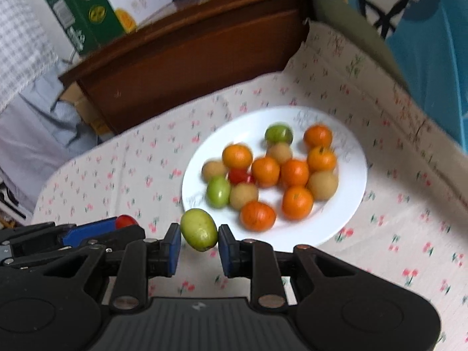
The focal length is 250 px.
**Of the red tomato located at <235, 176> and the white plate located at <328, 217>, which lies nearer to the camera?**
It looks like the white plate is nearer.

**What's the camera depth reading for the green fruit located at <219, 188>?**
Approximately 0.247 m.

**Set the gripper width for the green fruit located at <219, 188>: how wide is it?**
roughly 0.024 m

